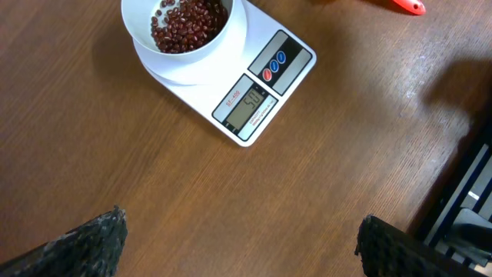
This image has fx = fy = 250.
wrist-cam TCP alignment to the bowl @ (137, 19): left 12.3 cm; up 7.0 cm
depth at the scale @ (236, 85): 31.2 cm
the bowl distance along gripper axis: 23.9 cm
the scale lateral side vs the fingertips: left
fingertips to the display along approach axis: 22.7 cm
